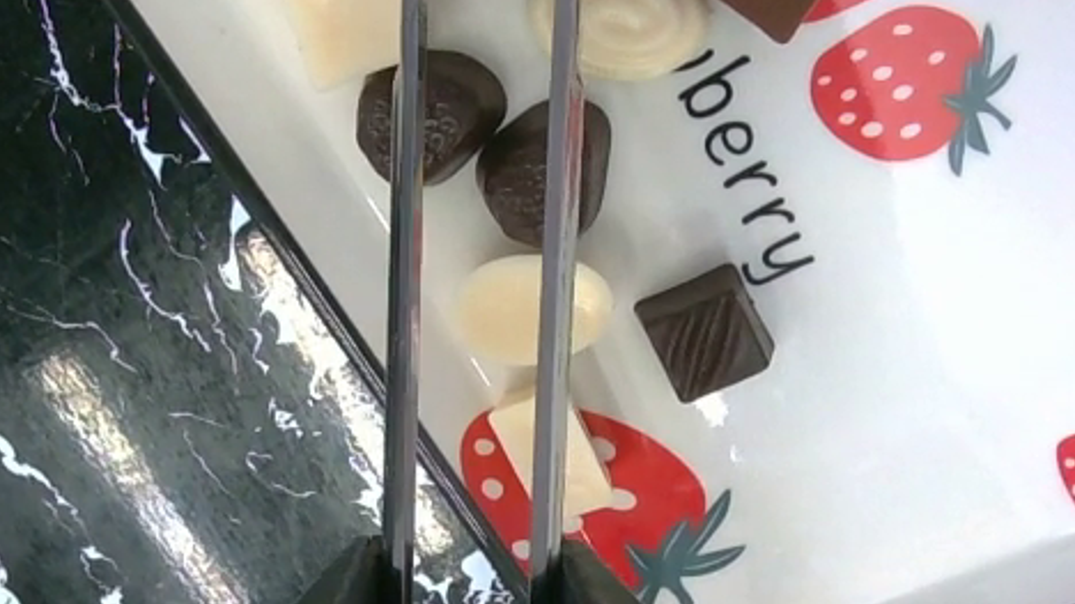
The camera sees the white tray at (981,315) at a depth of 22 cm.
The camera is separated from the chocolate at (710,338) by 21 cm.
